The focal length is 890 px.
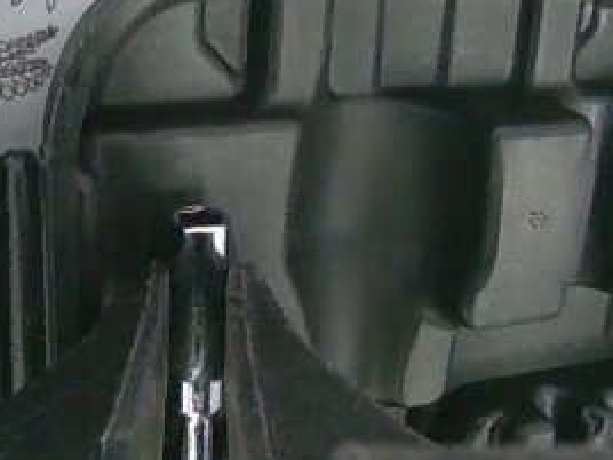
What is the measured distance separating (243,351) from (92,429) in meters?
0.028

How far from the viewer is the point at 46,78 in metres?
0.143

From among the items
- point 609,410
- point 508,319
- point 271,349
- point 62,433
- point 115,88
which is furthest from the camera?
point 609,410

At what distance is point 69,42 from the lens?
0.440 ft

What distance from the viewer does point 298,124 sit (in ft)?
0.470

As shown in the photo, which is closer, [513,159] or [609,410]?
[513,159]

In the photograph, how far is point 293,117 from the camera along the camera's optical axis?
143mm

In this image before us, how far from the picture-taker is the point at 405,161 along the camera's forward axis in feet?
0.498

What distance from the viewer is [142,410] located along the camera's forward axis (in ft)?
0.322

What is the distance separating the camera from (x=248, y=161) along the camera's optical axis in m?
0.140

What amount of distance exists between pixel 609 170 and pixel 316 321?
0.200 feet

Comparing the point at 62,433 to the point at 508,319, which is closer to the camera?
the point at 62,433

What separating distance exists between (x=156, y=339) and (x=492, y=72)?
78 millimetres

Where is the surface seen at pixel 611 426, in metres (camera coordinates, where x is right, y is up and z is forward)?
(0.060, -0.038, 0.184)

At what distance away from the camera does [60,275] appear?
0.129m

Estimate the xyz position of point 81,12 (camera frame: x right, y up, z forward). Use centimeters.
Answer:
(-3.7, 3.5, 14.1)

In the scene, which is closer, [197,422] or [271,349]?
[271,349]

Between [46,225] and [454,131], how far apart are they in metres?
0.069

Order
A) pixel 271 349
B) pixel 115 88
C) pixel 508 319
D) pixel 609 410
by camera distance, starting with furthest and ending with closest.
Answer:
pixel 609 410 > pixel 508 319 > pixel 115 88 > pixel 271 349

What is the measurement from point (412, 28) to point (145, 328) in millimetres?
69

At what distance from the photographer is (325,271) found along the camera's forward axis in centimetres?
15.2

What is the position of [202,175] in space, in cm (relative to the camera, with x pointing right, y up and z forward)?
(-1.6, 0.9, 13.7)
